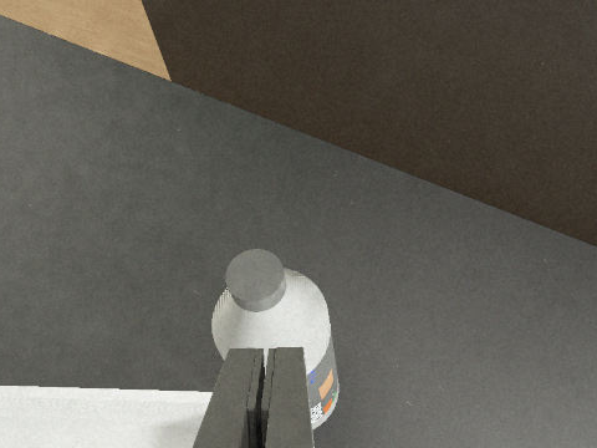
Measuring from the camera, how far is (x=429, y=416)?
1.500 feet

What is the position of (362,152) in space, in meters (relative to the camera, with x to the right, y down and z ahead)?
(0.112, -0.125, 1.109)

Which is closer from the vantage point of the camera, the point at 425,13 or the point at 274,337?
the point at 274,337

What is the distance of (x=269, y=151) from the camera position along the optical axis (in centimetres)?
60.3

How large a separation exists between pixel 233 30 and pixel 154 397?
750mm

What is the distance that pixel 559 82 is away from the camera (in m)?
0.773

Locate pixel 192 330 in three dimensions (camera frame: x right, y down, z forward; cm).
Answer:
(-8.6, 8.6, 51.2)

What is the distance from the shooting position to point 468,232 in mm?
535

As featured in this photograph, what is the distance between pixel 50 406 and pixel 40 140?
0.997ft

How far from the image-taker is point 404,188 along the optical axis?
0.565 m

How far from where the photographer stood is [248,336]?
13.43 inches

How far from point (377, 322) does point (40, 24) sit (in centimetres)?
155.7

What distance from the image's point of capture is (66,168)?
61.7 centimetres

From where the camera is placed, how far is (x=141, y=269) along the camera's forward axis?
54.8 centimetres

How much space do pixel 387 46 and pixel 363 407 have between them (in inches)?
22.28

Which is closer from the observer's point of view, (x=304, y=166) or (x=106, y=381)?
(x=106, y=381)
